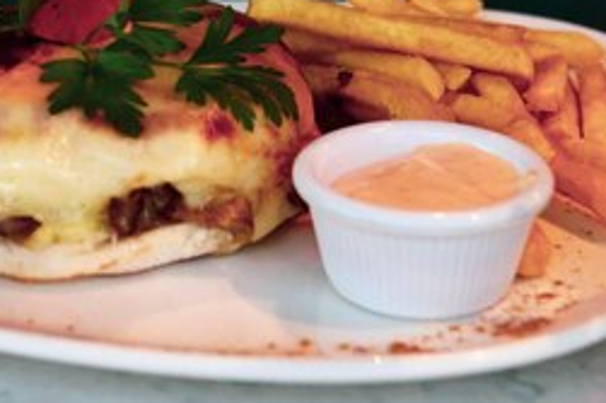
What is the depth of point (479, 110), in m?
0.638
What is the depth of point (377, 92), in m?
0.642
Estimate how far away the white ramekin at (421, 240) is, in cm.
56.4
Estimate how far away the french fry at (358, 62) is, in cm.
64.9
